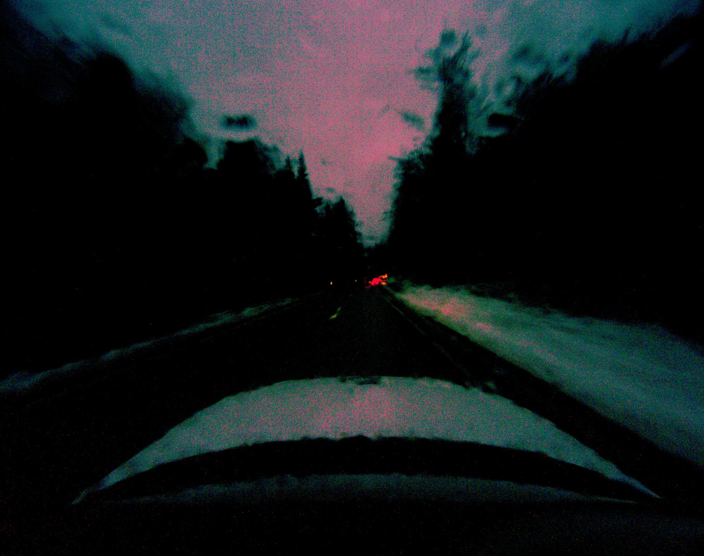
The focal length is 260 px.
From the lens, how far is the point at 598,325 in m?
5.70

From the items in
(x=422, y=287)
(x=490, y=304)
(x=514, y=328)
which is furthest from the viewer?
(x=422, y=287)

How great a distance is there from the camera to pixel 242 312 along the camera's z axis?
43.1ft

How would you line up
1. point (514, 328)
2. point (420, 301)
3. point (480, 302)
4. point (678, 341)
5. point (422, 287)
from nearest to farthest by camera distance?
point (678, 341) → point (514, 328) → point (480, 302) → point (420, 301) → point (422, 287)

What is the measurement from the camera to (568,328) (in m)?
5.88

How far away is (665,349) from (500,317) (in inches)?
163

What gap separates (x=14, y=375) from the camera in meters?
4.82

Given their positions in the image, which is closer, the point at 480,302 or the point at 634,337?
the point at 634,337

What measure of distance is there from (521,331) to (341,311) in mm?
7772

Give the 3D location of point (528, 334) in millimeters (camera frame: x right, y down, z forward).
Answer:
(3930, 1324, 6040)

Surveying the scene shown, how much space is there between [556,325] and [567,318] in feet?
1.91

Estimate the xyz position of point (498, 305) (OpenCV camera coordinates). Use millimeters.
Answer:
(5284, 1060, 9825)

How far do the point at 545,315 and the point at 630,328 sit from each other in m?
1.81

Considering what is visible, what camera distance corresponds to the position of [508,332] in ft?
20.9

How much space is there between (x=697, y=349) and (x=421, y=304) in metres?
10.3

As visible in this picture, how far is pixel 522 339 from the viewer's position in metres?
5.82

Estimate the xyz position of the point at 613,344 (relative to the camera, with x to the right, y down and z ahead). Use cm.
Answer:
(462, 121, 475)

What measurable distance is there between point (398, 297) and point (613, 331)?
14.4m

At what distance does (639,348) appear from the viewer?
14.4 ft

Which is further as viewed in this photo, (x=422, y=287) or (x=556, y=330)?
(x=422, y=287)

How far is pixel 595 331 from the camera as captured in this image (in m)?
5.48

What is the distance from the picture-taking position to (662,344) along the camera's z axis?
14.0 ft

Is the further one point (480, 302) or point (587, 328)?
point (480, 302)
